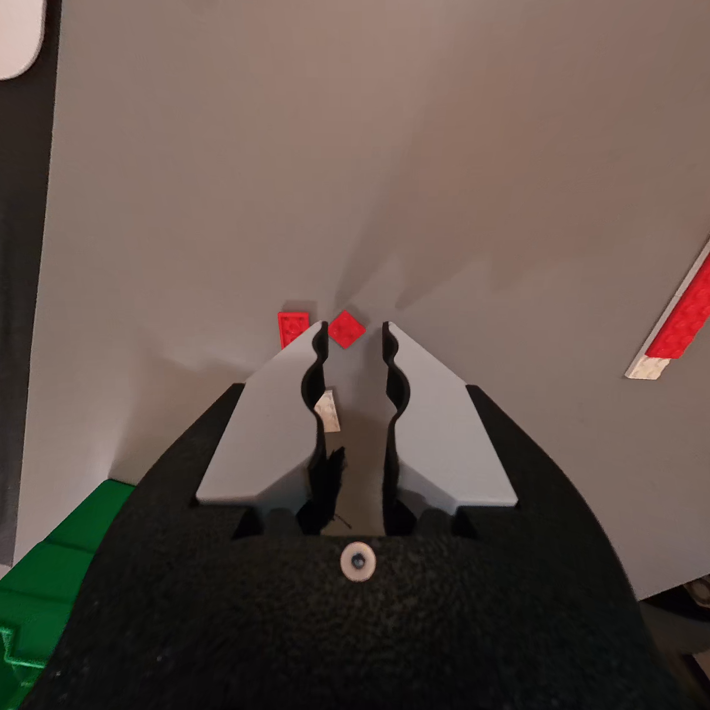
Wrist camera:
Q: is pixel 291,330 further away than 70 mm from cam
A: yes
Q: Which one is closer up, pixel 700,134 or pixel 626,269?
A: Depth-wise, of pixel 700,134 and pixel 626,269, the nearer is pixel 700,134.
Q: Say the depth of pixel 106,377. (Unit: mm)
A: The z-distance from the camera to pixel 106,377 is 185 mm.
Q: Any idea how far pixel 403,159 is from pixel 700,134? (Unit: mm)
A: The 3D distance between pixel 403,159 and pixel 700,134 comes to 115 mm.
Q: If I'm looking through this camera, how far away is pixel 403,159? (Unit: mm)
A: The estimated depth of pixel 403,159 from the camera is 124 mm.
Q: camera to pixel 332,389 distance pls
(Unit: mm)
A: The camera sees pixel 332,389 at a depth of 185 mm.
